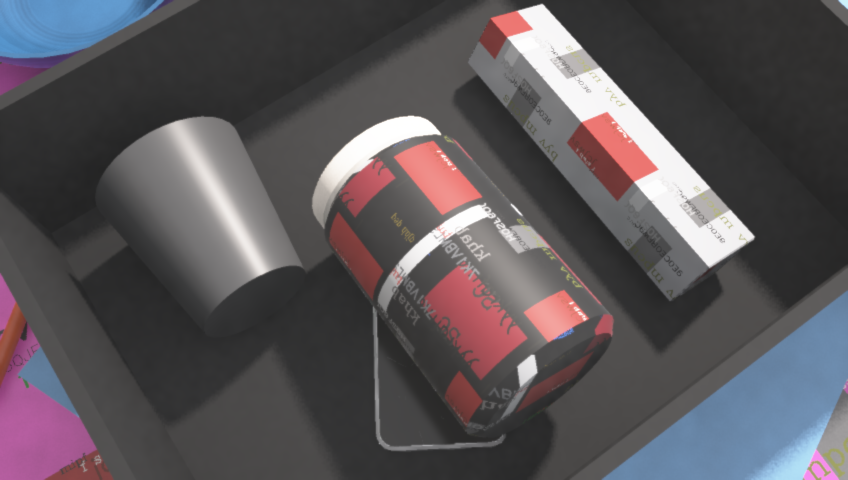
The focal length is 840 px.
The direct distance between the jar at (x=459, y=275) and the cup at (x=202, y=223) works out to 0.13 metres.
From the camera's viewpoint, the closer of the jar at (x=459, y=275) and the box at (x=608, y=150) is the jar.
The range from the camera to the cup at (x=202, y=223) is 0.42 metres.
The estimated distance from the box at (x=608, y=150) to point (x=429, y=115) is 0.12 metres.
The scene depth at point (x=736, y=261) is 0.49 metres.
